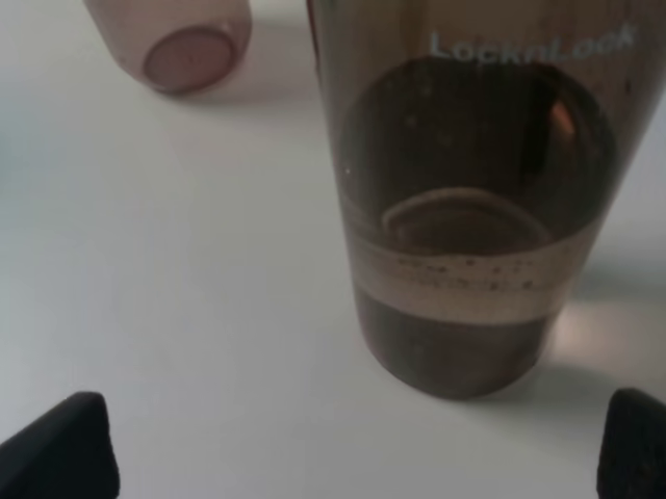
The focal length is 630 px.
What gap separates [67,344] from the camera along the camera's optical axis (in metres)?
0.251

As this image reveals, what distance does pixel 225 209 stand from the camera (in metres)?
0.282

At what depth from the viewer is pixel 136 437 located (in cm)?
22.9

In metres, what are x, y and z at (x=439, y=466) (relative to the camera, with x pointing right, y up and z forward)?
(0.035, -0.073, 0.216)

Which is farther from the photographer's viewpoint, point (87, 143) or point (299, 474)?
point (87, 143)

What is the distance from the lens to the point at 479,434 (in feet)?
0.726

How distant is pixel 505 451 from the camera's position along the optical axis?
0.218 metres

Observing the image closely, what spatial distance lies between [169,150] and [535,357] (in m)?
0.189

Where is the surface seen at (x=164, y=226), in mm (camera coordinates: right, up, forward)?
(-75, 11, 279)

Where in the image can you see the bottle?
(468, 208)

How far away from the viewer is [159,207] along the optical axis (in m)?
0.284

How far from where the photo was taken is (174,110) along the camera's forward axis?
1.039ft

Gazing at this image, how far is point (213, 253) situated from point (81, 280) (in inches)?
2.18

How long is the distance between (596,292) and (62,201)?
231mm

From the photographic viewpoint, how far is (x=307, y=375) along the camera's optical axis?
23.7 centimetres

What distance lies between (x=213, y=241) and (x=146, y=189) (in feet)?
0.147
